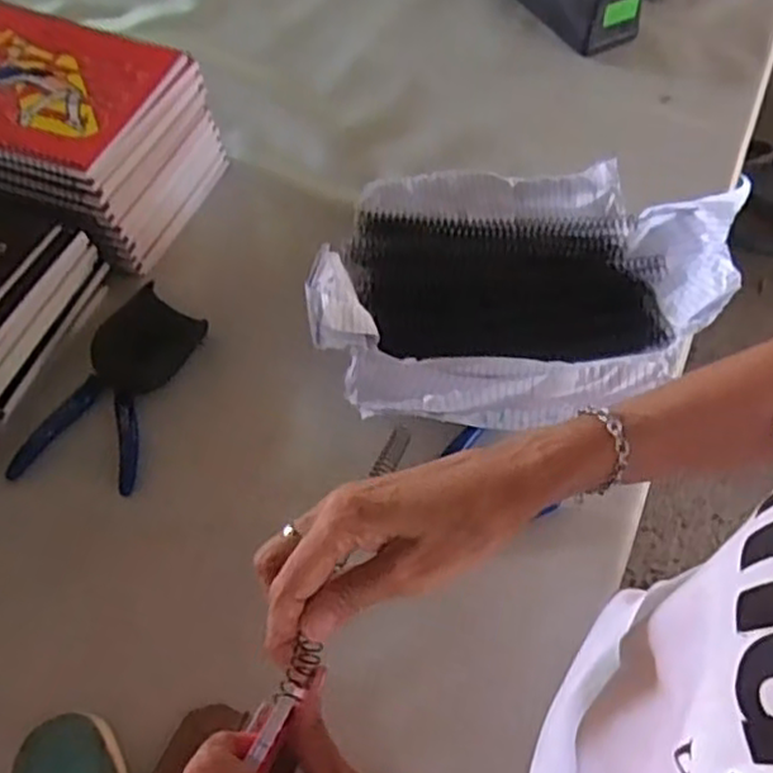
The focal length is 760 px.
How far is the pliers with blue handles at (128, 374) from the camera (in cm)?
55.7
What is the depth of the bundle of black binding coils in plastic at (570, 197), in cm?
60.4
